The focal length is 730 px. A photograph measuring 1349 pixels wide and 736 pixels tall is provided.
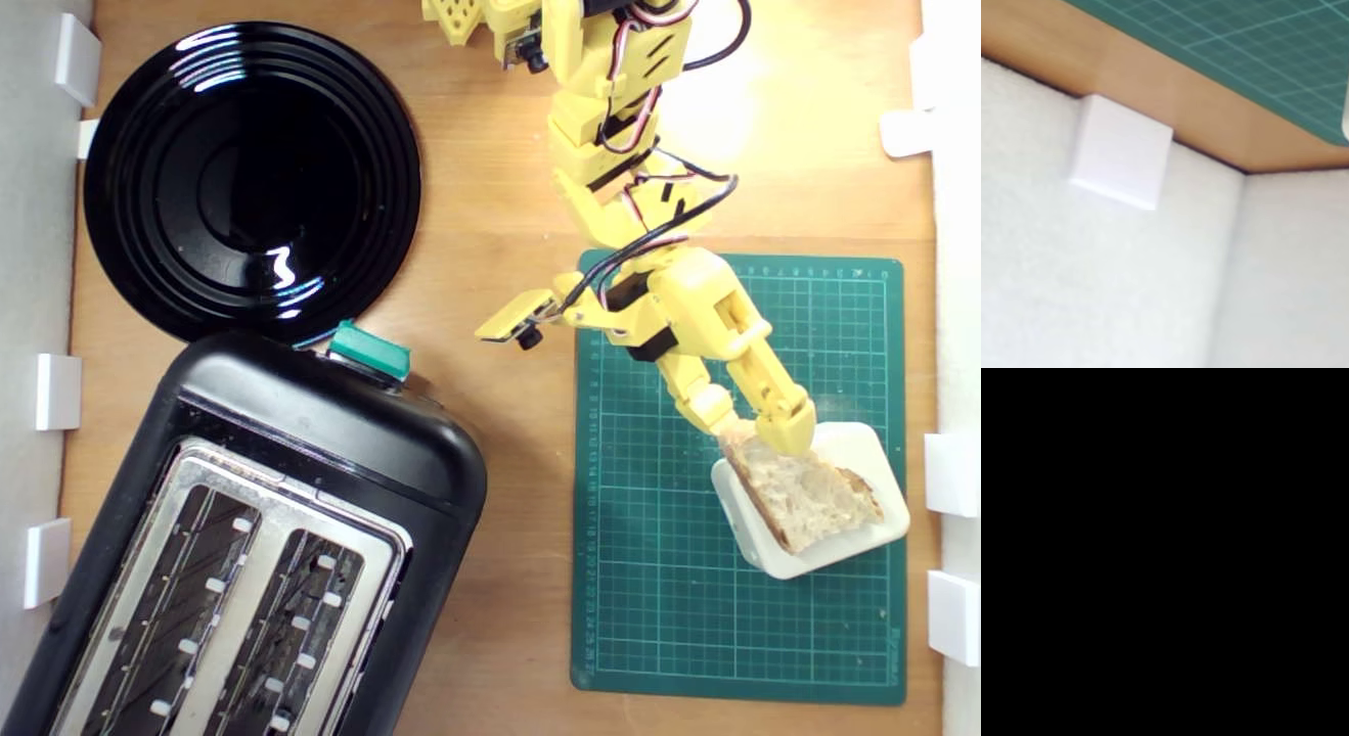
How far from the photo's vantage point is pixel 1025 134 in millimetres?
496

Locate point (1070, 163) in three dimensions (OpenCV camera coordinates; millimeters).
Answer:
(-66, -14, 514)

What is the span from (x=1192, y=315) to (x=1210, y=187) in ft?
0.33

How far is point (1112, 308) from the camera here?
530mm

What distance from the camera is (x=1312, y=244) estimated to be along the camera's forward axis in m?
0.54

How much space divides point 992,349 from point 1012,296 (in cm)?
3.4

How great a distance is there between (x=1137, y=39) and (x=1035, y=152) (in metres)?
0.13

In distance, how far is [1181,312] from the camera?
0.57 m

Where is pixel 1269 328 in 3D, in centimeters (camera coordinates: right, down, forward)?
(7.7, 10.6, 54.6)

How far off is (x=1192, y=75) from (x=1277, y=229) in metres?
0.17

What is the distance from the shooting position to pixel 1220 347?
57.5 centimetres

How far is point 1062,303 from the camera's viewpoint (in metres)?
0.51

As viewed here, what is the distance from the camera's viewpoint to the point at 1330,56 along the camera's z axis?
0.37 meters

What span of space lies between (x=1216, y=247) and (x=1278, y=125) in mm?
138

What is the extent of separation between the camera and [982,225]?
18.76 inches

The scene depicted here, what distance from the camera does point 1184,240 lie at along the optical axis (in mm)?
571

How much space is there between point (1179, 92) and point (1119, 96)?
0.180 ft

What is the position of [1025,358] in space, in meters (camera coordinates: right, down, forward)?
(-0.090, 0.112, 0.490)
